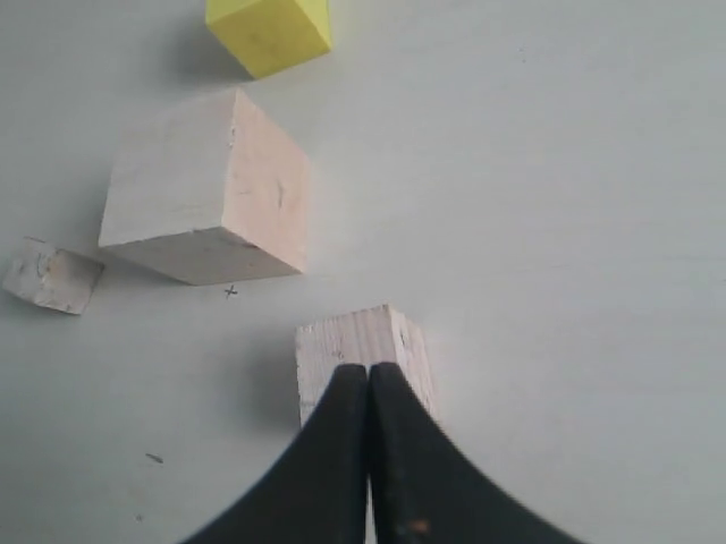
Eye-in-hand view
Operator: How far is the point at 118,240 from me, looking through this camera? No need to be exact.
Robot: 29 cm
Operator: Need depth of the point at 357,198 from the camera. No need to be exact.
Robot: 34 cm
Operator: Which is farther from the spot the photo was taken from, the point at 691,517 or the point at 106,299?
Robot: the point at 106,299
Operator: Need the camera-distance difference: the point at 69,430 minus the point at 685,261. No need to be exact.
Robot: 11 cm
Operator: What's the camera depth reading for the point at 245,183? No need to be exact.
Robot: 29 cm
